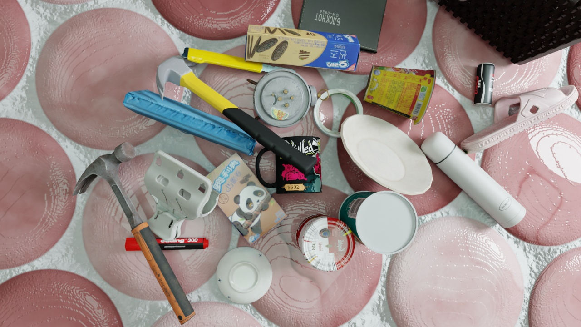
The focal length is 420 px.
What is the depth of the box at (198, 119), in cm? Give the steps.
Opposite edges: (125, 95), (255, 145)
Real size ~ 24.6 cm
Size in pixels = sqrt((255 - 125)**2 + (145 - 95)**2) = 139 px
Depth = focal length * real size / size in pixels = 420 * 24.6 / 139 = 74.3 cm
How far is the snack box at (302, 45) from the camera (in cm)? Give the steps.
Opposite edges: (246, 42), (359, 53)
Real size ~ 20.9 cm
Size in pixels = sqrt((359 - 246)**2 + (53 - 42)**2) = 114 px
Depth = focal length * real size / size in pixels = 420 * 20.9 / 114 = 77.0 cm
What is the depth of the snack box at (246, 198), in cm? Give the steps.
Opposite edges: (217, 166), (269, 230)
Real size ~ 15.1 cm
Size in pixels = sqrt((269 - 217)**2 + (230 - 166)**2) = 82 px
Depth = focal length * real size / size in pixels = 420 * 15.1 / 82 = 77.3 cm
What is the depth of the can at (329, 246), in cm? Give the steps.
Opposite edges: (296, 241), (355, 241)
Real size ~ 10.2 cm
Size in pixels = 355 - 296 = 59 px
Depth = focal length * real size / size in pixels = 420 * 10.2 / 59 = 72.6 cm
